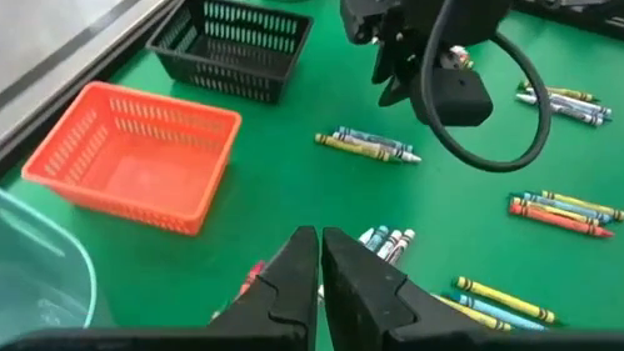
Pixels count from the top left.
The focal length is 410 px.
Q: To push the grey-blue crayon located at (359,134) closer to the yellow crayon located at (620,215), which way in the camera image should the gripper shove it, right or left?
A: right
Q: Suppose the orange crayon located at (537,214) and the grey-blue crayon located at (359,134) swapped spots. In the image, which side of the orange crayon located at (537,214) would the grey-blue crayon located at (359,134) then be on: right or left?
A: right
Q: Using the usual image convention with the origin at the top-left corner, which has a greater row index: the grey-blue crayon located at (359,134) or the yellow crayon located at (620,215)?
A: the yellow crayon
